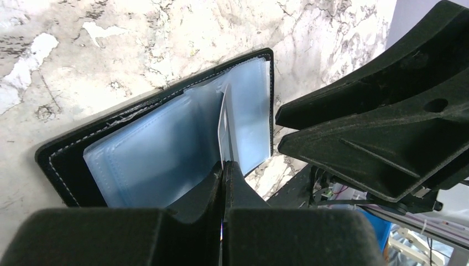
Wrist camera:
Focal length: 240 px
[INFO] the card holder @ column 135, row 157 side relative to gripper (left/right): left
